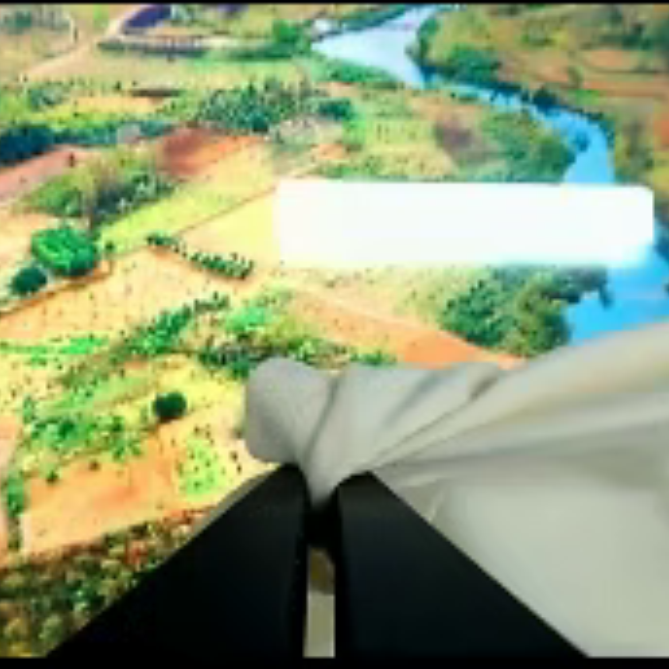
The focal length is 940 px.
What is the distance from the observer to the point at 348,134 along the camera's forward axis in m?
0.522

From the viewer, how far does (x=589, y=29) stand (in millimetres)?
563

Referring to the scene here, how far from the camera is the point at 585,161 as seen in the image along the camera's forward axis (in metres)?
0.547

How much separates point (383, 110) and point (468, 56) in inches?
2.42

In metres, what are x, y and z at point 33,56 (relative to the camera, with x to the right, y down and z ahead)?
(-0.161, -0.149, 0.497)

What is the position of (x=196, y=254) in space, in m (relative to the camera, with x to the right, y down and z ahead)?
(-0.074, -0.043, 0.503)

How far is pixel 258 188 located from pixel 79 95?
4.20 inches

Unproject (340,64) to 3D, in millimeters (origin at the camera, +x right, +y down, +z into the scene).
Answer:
(3, -151, 525)

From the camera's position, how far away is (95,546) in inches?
18.69

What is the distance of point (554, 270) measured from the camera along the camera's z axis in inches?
21.16

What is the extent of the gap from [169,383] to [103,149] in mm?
131

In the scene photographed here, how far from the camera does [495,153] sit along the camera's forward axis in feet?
1.774

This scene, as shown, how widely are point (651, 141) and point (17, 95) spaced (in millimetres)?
363

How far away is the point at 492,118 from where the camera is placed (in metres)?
0.539

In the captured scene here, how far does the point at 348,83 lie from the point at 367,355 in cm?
15.3

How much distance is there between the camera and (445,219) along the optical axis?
528 millimetres

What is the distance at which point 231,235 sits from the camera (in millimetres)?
508

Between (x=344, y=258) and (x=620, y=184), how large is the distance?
0.171 metres
